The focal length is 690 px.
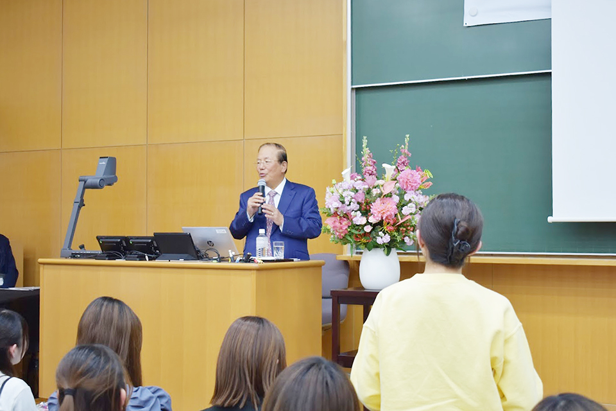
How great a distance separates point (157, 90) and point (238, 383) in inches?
184

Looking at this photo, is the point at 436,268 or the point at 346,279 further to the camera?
the point at 346,279

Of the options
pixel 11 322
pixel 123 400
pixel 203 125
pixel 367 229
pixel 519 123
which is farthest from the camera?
pixel 203 125

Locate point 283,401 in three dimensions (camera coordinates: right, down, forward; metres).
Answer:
(-0.04, 0.34, 1.19)

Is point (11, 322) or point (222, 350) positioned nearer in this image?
point (222, 350)

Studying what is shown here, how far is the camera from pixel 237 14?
578 centimetres

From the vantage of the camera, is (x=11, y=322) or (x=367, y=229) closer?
(x=11, y=322)

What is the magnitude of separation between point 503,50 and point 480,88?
0.27m

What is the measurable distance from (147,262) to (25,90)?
394 centimetres

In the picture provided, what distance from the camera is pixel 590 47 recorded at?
4016 millimetres

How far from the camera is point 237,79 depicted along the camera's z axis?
5766 mm

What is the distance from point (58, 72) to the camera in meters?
6.53

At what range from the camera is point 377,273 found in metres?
3.66

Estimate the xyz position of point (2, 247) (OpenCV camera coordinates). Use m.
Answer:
(-2.63, 0.36, 5.94)

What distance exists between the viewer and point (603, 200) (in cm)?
397

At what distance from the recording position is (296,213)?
4109 mm

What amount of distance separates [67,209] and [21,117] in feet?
3.51

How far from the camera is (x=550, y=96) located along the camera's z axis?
425 centimetres

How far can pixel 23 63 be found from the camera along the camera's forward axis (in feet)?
22.0

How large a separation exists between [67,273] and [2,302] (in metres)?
1.17

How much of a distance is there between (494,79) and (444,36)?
442 millimetres

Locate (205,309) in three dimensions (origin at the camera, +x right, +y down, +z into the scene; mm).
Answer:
(-497, 500, 3332)

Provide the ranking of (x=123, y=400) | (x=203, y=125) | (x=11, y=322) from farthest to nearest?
(x=203, y=125) → (x=11, y=322) → (x=123, y=400)
